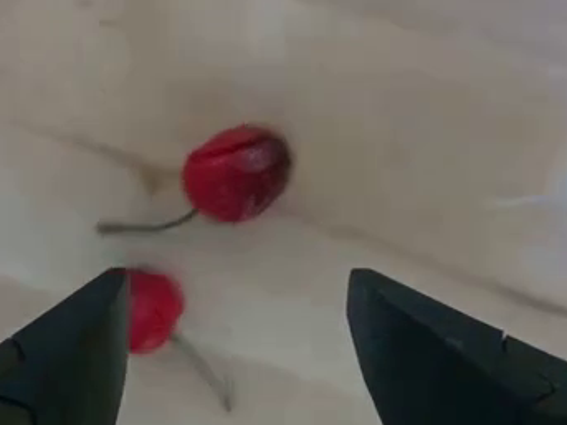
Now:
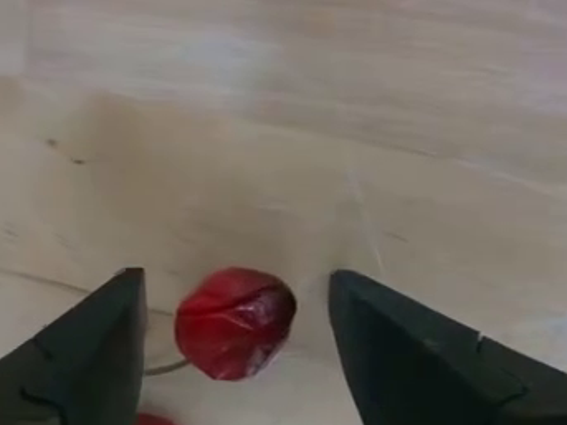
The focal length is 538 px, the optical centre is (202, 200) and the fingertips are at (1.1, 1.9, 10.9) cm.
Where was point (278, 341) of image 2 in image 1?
[275, 194]
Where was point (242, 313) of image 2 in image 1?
[244, 158]
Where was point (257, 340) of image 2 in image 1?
[255, 183]
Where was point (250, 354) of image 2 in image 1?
[247, 199]
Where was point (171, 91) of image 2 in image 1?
out of view
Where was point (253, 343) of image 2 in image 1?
[251, 189]
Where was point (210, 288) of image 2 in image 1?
[216, 141]
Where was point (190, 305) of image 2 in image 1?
[198, 154]
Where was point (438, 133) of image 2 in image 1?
[434, 8]
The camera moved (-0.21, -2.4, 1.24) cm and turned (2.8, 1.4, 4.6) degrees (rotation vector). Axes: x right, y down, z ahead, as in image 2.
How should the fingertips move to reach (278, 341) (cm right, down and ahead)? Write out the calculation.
In image 1: (275, 194)
Lens distortion: small
Corrected for the turn = (275, 194) rotated by (-2.8, -1.4, -4.6) degrees = (262, 215)
Parallax in y = 215 - 341 = -126 px
Pixels from centre = 215 - 200 = 15 px
Depth = (focal length * move down - pixels from centre * move ahead) / parallax = (538 * (-2.4) - 15 * 1.24) / (-126) = (-1291.2 - 18.6) / (-126) = -1309.8 / (-126) = 10.4 cm
Right of the camera = (x - centre x) * depth / focal length = (278 - 202) * 10.4 / 538 = 1.5 cm
Down from the camera = (y - centre y) * depth / focal length = (341 - 200) * 10.4 / 538 = 2.7 cm
Offset = (right, down, depth) - fingertips = (1.5, 2.7, 10.4) - (1.1, 1.9, 10.9) = (0.4, 0.8, -0.5) cm
If I closed now, would that point be between the fingertips? yes
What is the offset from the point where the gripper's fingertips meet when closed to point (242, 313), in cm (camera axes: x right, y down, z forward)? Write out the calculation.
In image 1: (244, 158)
Lens distortion: small
Corrected for the turn = (244, 158) rotated by (-2.8, -1.4, -4.6) degrees = (228, 182)
Parallax in y = 182 - 313 = -131 px
Pixels from centre = 182 - 200 = -18 px
Depth = (focal length * move down - pixels from centre * move ahead) / parallax = (538 * (-2.4) - (-18) * 1.24) / (-131) = (-1291.2 - (-22.32)) / (-131) = -1268.88 / (-131) = 9.7 cm
Right of the camera = (x - centre x) * depth / focal length = (242 - 202) * 9.7 / 538 = 0.7 cm
Down from the camera = (y - centre y) * depth / focal length = (313 - 200) * 9.7 / 538 = 2.0 cm
Offset = (right, down, depth) - fingertips = (0.7, 2.0, 9.7) - (1.1, 1.9, 10.9) = (-0.4, 0.1, -1.2) cm
If I closed now, would that point be between the fingertips? yes
